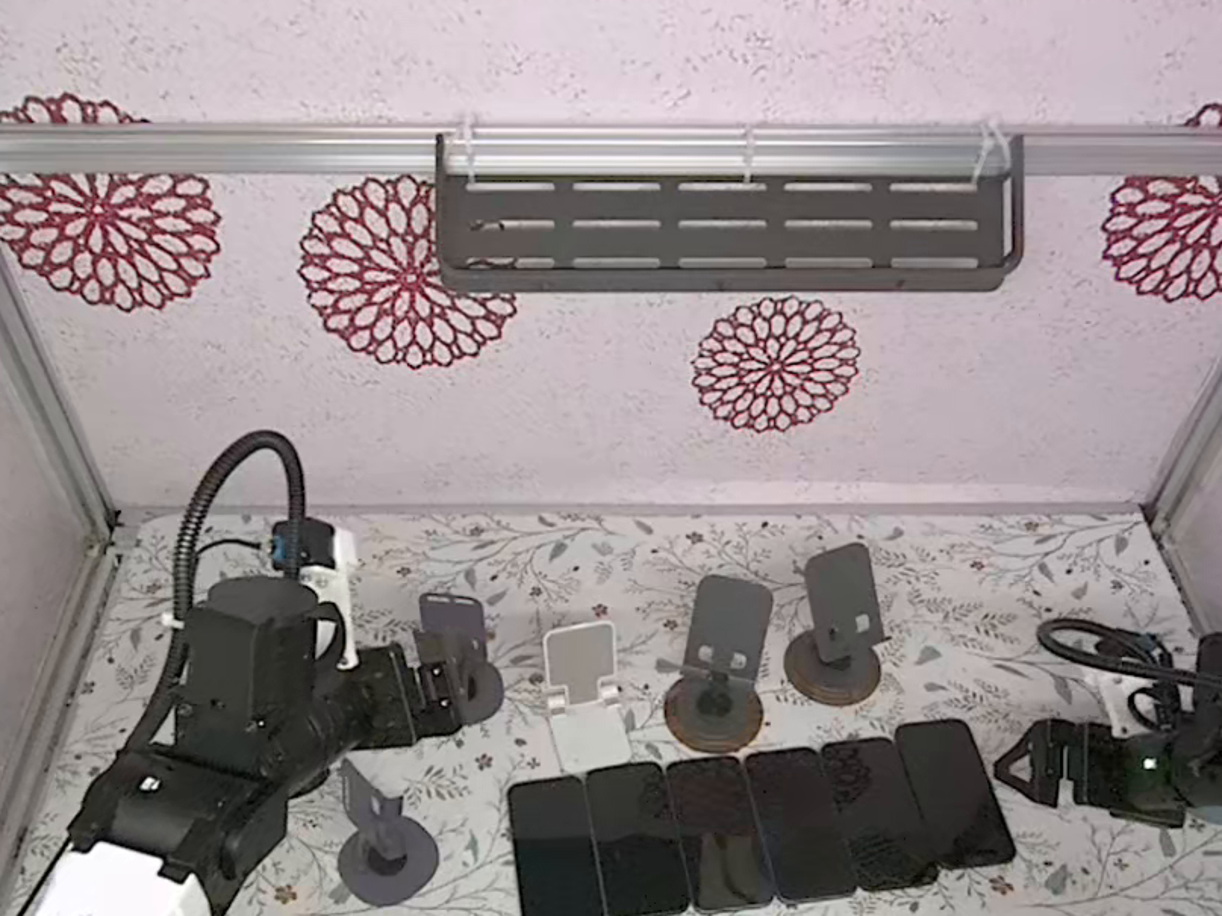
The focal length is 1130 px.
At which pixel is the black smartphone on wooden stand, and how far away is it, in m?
(641, 851), 0.990 m
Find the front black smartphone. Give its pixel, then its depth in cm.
(797, 801), 100.9 cm
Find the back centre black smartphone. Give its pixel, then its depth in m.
(567, 895), 0.948 m
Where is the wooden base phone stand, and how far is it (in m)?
(715, 706), 1.061 m
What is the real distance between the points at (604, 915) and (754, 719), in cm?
24.5
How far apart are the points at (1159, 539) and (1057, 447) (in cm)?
15.8
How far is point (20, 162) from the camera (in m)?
0.951
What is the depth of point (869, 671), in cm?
109.9
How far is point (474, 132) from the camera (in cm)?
93.6
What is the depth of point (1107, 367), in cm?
114.7
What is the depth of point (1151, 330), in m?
1.122
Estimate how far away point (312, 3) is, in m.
0.875
